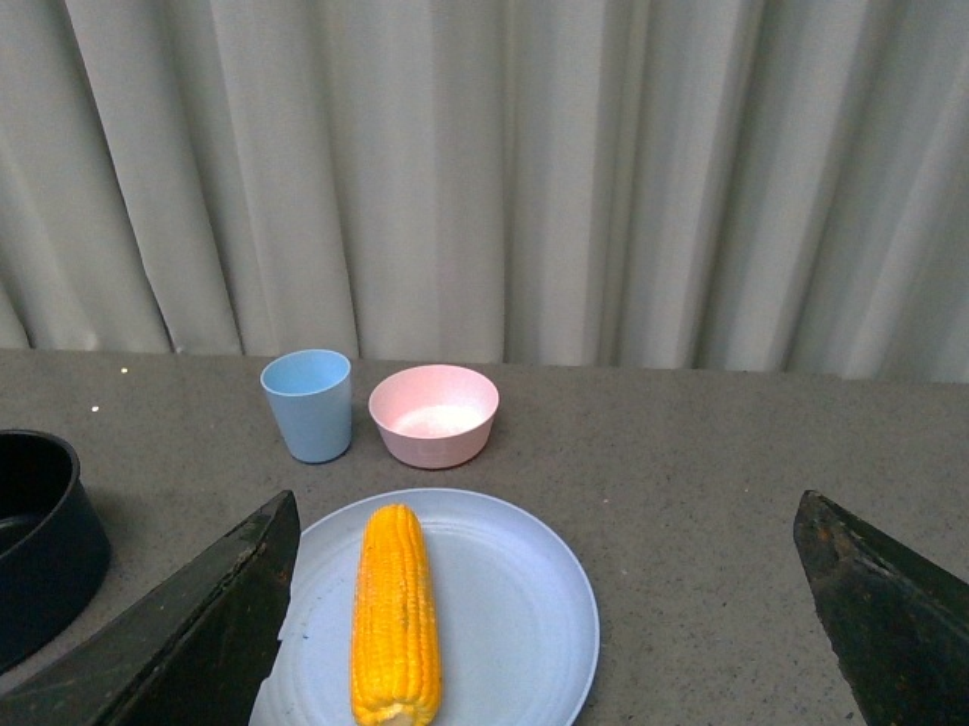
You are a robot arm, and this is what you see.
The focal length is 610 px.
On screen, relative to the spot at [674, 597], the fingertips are higher.
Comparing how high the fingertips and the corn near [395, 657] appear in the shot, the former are higher.
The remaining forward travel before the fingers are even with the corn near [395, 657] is 13.0 centimetres.
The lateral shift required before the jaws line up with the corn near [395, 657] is 5.7 centimetres left.
